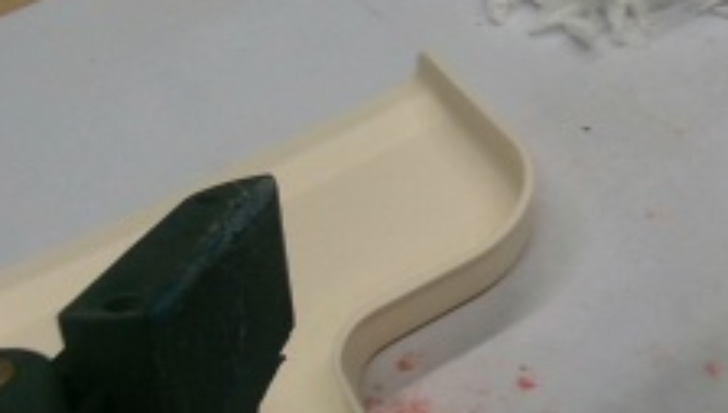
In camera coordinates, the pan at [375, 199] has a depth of 23.2 centimeters.
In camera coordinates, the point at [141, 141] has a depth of 29.4 centimeters.
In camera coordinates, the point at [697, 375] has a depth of 15.6 centimeters.
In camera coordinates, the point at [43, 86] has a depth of 34.4 centimeters.
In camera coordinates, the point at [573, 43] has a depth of 26.1 centimeters.
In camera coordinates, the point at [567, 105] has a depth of 23.8 centimeters.
